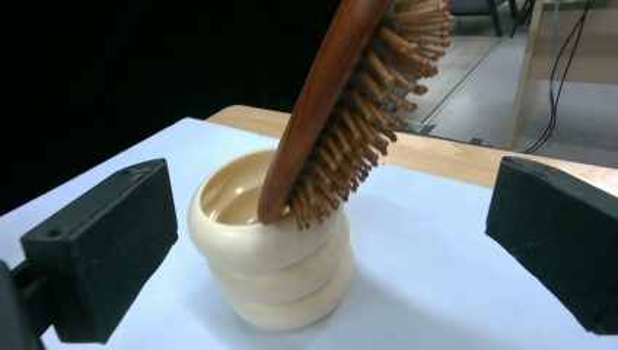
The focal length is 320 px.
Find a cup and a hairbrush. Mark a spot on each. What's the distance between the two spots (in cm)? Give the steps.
Cup: pixel (273, 269), depth: about 18.4 cm
Hairbrush: pixel (347, 110), depth: about 11.8 cm
Difference in the image plane: about 8.6 cm
Depth difference = 18.4 - 11.8 = 6.6 cm
Distance = sqrt(difference in the image plane^2 + depth difference^2) = sqrt(8.6^2 + 6.6^2) = 10.8 cm
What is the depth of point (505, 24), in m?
2.97
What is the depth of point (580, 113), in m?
1.47
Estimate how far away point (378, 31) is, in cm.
10.3
